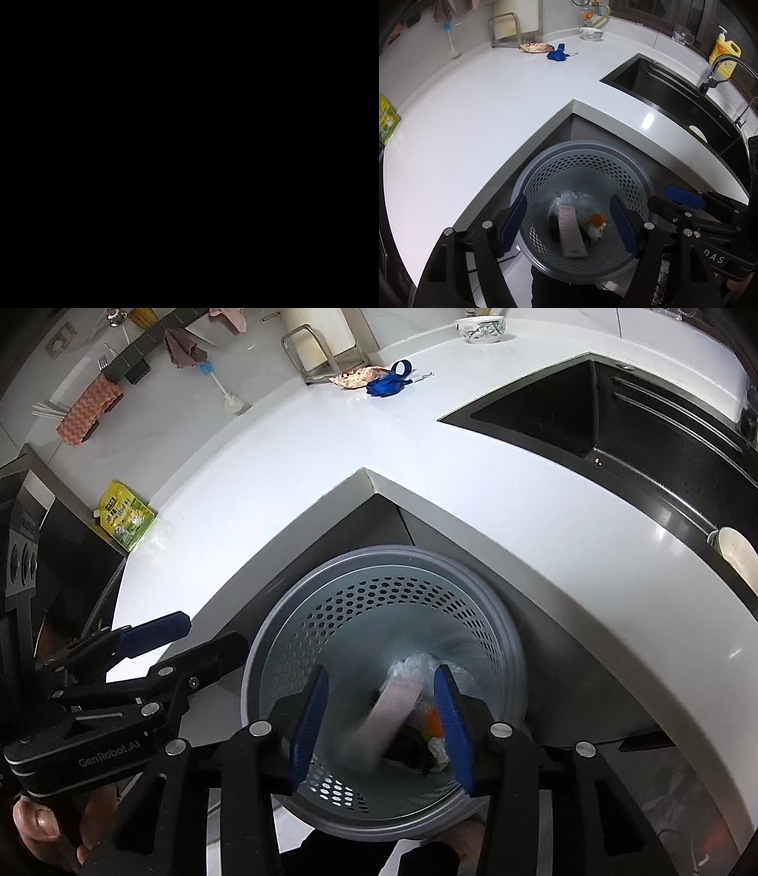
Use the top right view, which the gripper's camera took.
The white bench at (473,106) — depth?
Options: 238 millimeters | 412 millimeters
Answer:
238 millimeters
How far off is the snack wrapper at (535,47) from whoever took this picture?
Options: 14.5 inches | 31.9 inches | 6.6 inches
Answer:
14.5 inches
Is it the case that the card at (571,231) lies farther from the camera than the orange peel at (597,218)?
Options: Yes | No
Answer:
No
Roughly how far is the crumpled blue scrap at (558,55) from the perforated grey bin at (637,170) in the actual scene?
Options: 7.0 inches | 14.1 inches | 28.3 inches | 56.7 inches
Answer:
14.1 inches
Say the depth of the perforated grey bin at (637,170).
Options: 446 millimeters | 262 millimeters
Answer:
262 millimeters
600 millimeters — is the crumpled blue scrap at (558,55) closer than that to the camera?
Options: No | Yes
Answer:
Yes
